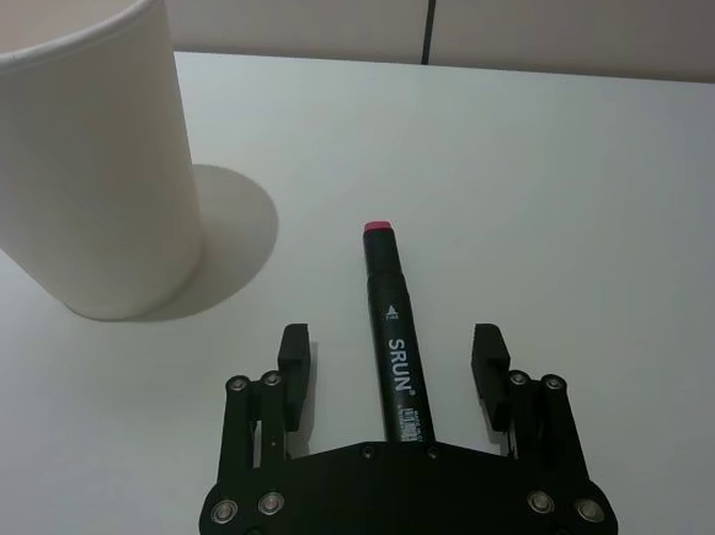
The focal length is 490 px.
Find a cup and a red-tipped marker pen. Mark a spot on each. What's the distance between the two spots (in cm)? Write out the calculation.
Cup: pixel (81, 185), depth: about 13.2 cm
Red-tipped marker pen: pixel (401, 380), depth: about 15.8 cm
Offset in the image plane: about 10.9 cm
Depth offset = 15.8 - 13.2 = 2.6 cm
Straight-line distance = sqrt(offset in the image plane^2 + depth offset^2) = sqrt(10.9^2 + 2.6^2) = 11.2 cm
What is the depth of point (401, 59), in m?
0.330
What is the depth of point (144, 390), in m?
0.167
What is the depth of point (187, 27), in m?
0.323
